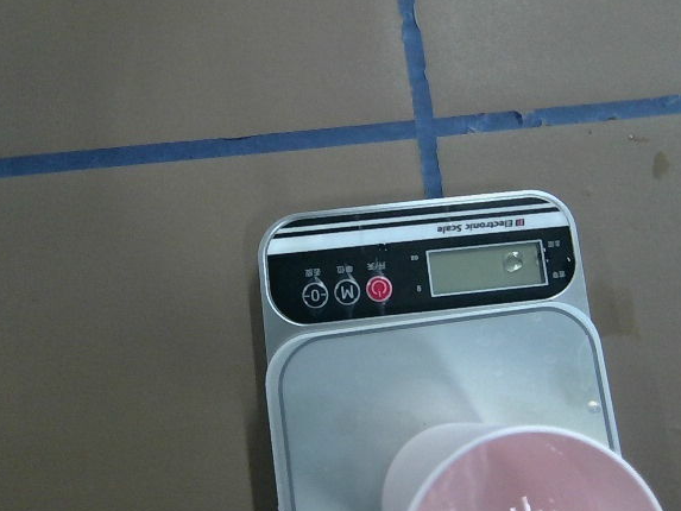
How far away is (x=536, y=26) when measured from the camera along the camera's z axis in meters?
0.290

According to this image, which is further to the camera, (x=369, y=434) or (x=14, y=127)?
(x=14, y=127)

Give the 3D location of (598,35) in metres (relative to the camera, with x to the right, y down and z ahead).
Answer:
(0.136, -0.117, 0.290)

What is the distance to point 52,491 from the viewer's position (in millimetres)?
256

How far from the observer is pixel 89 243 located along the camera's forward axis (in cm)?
27.2

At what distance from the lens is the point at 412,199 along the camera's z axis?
0.907 feet

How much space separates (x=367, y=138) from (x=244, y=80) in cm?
6.9

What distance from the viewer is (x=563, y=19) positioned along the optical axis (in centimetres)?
29.1

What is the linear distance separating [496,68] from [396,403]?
0.584 feet

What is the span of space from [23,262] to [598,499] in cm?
27.2

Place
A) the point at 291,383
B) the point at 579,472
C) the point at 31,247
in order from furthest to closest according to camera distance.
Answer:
the point at 31,247 → the point at 291,383 → the point at 579,472

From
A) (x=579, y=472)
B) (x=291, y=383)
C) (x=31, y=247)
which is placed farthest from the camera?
(x=31, y=247)

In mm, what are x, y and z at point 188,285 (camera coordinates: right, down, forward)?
(-73, 15, 269)

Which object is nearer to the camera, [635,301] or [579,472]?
[579,472]

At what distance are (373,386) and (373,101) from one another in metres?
0.143

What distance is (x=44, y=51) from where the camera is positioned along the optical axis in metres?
0.284

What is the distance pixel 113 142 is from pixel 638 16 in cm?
28.1

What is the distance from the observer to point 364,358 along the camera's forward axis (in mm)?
235

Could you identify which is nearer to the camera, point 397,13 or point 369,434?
point 369,434

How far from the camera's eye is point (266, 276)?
25.1cm

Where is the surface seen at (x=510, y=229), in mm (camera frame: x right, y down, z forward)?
(79, -12, 254)

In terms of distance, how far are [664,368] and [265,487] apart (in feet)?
0.664

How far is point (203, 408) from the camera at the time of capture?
262 millimetres
